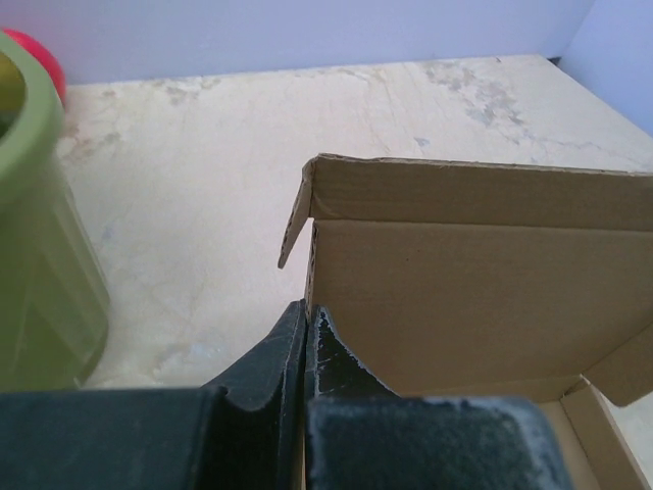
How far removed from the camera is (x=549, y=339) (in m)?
0.21

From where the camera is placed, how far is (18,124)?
13.7 centimetres

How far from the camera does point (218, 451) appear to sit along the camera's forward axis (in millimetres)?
39

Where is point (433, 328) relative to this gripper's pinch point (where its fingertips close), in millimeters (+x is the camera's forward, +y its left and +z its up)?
(41, -56, -14)

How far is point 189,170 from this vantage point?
376 mm

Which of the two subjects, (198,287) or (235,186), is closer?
(198,287)

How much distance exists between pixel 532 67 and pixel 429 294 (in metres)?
0.61

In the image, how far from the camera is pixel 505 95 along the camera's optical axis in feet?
1.81

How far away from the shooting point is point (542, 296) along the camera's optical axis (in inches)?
7.18

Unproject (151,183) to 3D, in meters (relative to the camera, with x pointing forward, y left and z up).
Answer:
(0.360, 0.165, 0.059)

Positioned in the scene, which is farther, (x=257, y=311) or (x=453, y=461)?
(x=257, y=311)

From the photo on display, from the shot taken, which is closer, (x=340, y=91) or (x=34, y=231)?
(x=34, y=231)

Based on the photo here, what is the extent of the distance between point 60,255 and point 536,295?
218 millimetres

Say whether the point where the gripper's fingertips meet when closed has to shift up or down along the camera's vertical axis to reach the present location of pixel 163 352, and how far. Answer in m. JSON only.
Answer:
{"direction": "down", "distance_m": 0.045}

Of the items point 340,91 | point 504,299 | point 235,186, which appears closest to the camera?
point 504,299

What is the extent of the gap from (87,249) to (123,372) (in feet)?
0.29

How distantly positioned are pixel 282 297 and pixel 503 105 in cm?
42.2

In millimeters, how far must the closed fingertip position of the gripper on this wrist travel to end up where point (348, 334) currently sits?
41

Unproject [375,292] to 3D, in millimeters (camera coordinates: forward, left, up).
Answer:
(165, -18, -18)

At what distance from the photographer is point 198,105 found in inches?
17.46

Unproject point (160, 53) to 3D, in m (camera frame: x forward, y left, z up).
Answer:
(0.449, 0.196, 0.222)

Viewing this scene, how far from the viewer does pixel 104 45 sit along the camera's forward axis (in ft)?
1.38

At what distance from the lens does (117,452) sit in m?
0.03

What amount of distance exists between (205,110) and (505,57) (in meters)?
0.48

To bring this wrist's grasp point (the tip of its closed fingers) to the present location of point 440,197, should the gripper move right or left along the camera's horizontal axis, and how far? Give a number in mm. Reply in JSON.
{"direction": "right", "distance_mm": 45}

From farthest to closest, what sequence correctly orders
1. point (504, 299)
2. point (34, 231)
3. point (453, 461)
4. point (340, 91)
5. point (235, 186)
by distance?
point (340, 91)
point (235, 186)
point (504, 299)
point (34, 231)
point (453, 461)

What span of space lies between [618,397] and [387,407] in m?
0.26
